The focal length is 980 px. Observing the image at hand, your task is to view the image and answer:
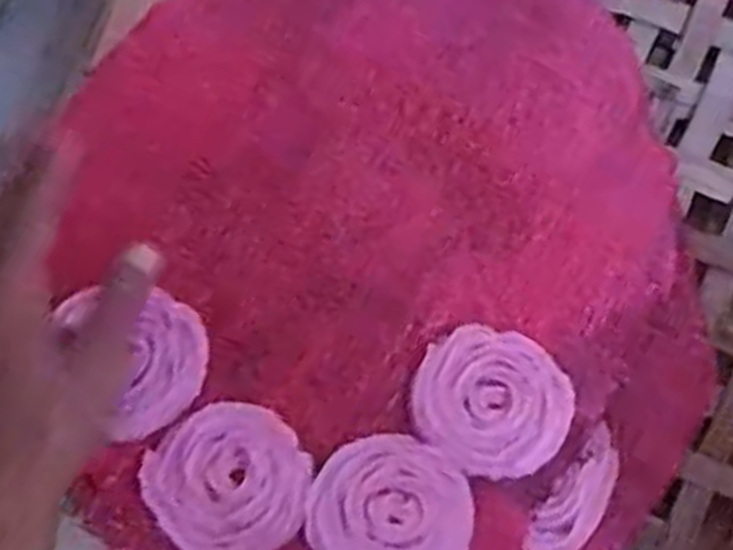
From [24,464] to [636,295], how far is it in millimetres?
295

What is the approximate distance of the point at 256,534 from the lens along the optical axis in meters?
0.459

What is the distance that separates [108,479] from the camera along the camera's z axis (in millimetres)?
481

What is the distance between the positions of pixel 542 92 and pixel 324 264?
0.489 feet

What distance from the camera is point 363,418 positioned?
18.91 inches

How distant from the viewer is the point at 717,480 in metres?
0.475

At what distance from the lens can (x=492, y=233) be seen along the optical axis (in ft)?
1.666

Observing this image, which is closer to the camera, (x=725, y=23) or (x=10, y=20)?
(x=725, y=23)

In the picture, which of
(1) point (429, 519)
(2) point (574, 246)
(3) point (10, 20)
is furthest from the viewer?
(3) point (10, 20)

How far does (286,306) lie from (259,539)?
11.6cm

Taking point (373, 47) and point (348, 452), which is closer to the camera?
point (348, 452)

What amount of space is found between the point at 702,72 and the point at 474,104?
0.428 ft

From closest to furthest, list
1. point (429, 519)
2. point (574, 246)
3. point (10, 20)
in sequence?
point (429, 519) < point (574, 246) < point (10, 20)

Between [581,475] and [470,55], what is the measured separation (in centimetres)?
23.1

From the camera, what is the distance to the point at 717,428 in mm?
481

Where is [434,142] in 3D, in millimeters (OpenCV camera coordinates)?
(37, -70, 522)

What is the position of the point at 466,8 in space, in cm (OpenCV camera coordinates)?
(5.6, -14.6, 54.6)

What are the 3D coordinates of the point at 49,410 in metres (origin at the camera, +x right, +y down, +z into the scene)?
(-0.124, 0.054, 0.401)

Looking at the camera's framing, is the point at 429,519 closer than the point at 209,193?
Yes

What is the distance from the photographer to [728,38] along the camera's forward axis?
540 mm

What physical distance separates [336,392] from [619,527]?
15.3 cm

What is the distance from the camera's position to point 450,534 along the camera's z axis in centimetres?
45.2

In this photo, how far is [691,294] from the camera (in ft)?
1.640
